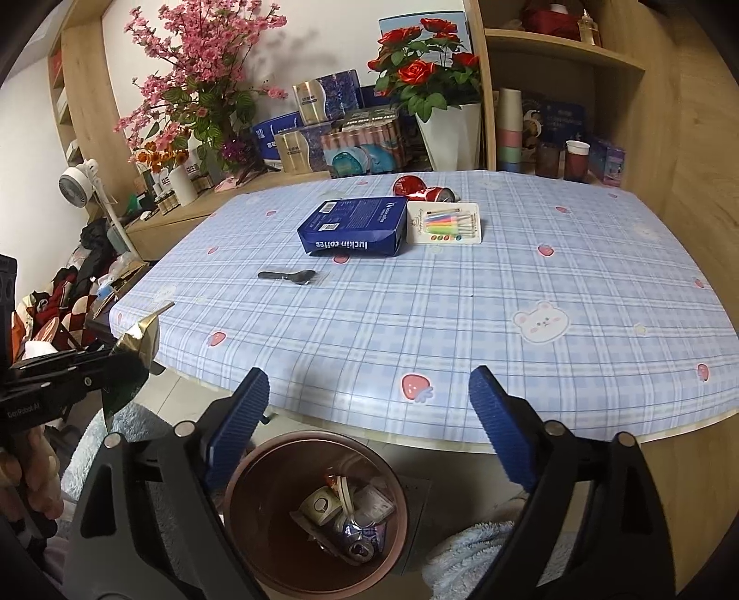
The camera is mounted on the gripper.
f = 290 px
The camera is 9 inches above the tabletop.
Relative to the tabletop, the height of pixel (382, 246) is 1 inch.
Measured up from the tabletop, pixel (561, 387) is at 0 inches.
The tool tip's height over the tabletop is 4 inches.
